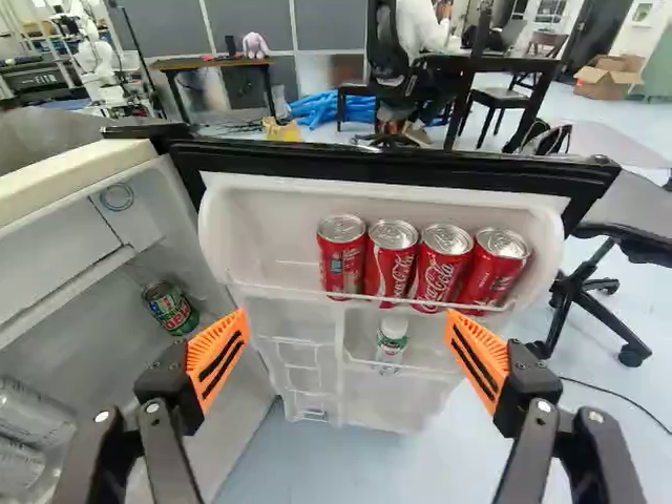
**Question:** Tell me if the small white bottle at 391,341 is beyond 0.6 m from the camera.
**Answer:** No.

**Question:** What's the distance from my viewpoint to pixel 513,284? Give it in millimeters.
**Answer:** Approximately 288 mm.

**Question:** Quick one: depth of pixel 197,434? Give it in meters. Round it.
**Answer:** Maybe 0.69 m.

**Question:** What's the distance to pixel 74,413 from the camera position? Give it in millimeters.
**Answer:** It's about 405 mm away.

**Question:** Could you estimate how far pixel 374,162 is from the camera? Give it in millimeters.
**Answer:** Close to 257 mm.

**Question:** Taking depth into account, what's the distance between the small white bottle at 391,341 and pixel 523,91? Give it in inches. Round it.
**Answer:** Estimated: 134 in.

